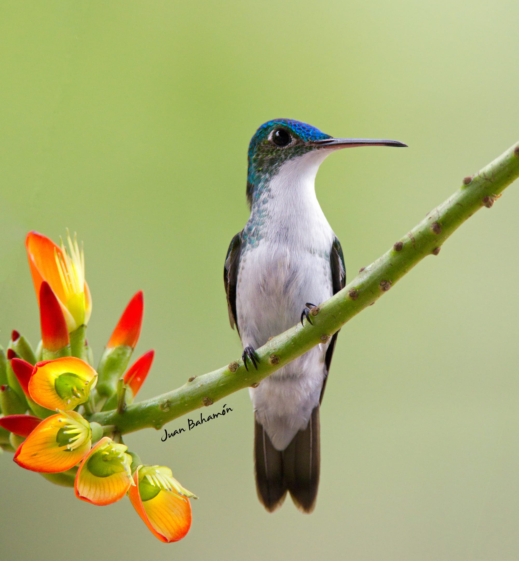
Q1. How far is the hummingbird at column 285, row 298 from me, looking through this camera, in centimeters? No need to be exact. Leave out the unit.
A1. 14

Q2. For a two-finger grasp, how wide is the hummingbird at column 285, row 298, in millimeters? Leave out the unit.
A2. 23

